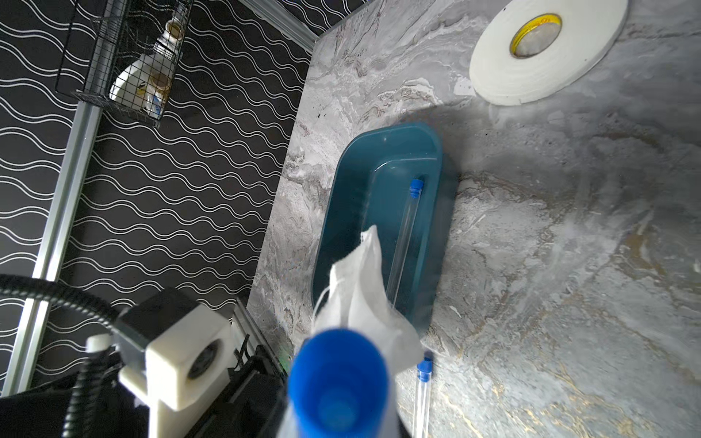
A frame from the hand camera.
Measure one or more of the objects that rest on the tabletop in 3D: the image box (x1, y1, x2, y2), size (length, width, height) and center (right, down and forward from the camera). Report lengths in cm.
- teal plastic tray: [311, 123, 458, 335]; [21.5, 16.6, 6.5]; [4.3, 0.6, 31.4] cm

